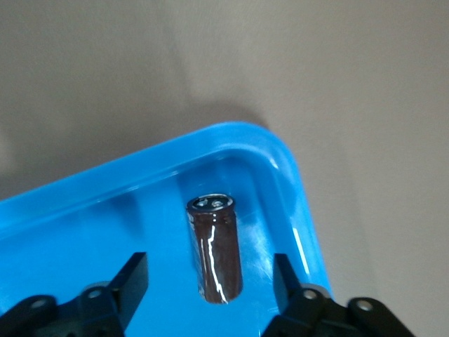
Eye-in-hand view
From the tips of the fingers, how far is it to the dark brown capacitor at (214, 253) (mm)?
Approximately 16 millimetres.

